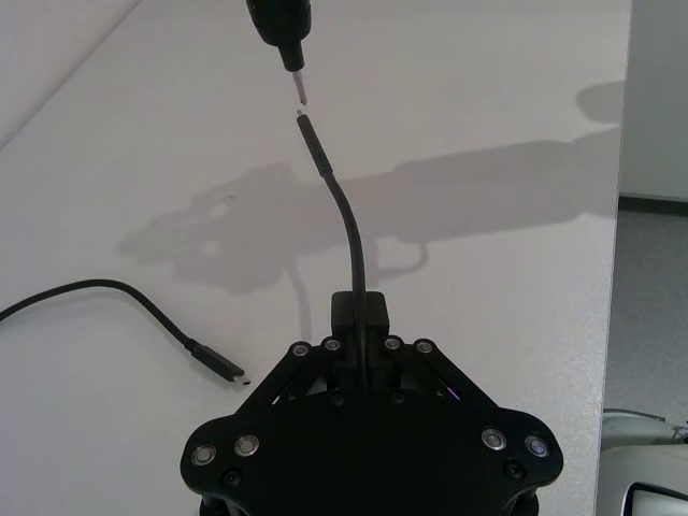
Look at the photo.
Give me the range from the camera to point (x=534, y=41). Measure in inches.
14.1 in
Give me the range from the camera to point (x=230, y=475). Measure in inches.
3.7 in
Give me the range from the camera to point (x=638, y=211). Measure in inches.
45.6 in
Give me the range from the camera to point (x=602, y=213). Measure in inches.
10.0 in
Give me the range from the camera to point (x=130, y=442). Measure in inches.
8.4 in
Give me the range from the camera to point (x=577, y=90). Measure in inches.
12.5 in
